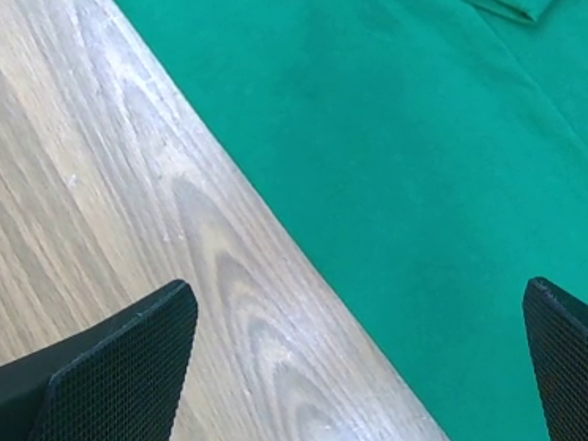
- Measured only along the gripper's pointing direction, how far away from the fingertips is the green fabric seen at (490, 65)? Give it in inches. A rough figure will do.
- 5 inches.
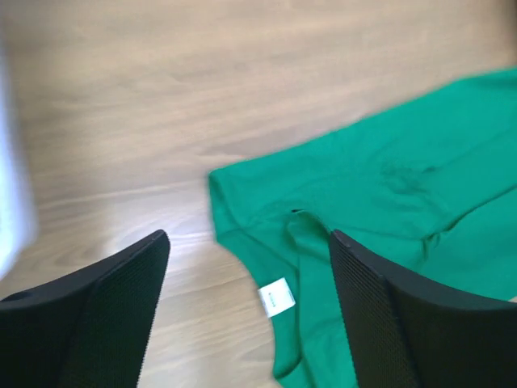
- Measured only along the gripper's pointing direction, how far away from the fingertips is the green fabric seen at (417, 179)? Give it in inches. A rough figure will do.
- 7 inches.
